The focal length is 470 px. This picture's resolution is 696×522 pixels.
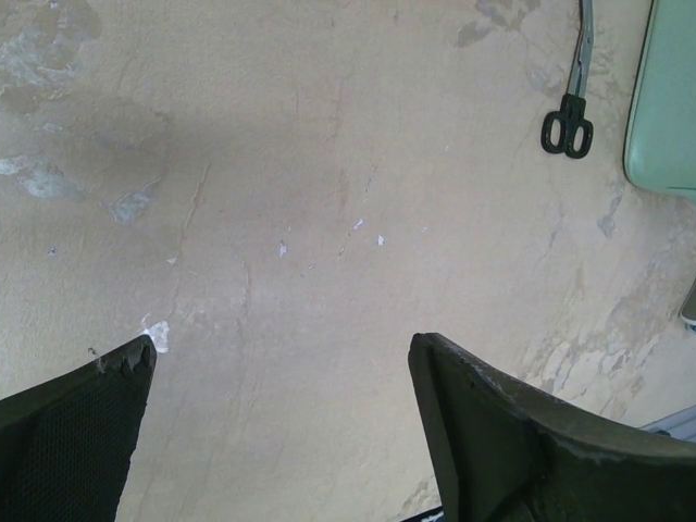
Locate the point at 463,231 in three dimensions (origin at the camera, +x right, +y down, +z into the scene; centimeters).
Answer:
(8.5, -2.2, 35.2)

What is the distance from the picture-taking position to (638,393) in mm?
572

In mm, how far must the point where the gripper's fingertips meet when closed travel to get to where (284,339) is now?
141

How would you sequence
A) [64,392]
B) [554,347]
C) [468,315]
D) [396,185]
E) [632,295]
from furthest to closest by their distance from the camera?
[632,295] → [554,347] → [468,315] → [396,185] → [64,392]

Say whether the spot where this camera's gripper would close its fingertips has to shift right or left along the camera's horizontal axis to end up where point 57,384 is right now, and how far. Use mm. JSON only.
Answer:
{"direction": "left", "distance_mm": 45}

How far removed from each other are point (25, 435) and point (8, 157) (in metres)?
0.161

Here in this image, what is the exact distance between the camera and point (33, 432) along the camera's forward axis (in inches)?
3.15

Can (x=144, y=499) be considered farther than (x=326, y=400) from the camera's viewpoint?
No

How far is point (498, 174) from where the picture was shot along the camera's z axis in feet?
1.186

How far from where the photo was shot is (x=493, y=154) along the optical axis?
0.355 meters

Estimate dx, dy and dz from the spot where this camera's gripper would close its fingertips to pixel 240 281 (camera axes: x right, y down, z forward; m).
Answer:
(-0.043, -0.015, 0.114)

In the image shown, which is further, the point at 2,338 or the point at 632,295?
the point at 632,295

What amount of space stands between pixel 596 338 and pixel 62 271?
48.4cm

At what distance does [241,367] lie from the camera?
27.2cm

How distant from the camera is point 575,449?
69 mm

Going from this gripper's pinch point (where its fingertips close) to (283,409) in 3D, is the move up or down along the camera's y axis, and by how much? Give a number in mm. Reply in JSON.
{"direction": "down", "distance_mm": 68}

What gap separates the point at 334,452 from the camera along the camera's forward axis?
0.324 metres

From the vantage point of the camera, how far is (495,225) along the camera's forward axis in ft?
1.217

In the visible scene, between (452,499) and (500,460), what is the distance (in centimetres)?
3.7

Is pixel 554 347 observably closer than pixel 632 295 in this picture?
Yes

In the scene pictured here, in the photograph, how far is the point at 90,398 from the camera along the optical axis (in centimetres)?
10.1

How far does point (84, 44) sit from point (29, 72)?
2.6cm

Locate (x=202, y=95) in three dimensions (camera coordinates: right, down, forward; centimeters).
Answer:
(-7.3, -8.3, 23.0)

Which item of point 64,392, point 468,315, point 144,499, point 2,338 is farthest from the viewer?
point 468,315

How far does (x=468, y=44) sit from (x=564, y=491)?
31.0 cm

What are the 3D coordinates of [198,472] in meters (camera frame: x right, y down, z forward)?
(-0.089, 0.125, 0.268)

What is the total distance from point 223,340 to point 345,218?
10.4 cm
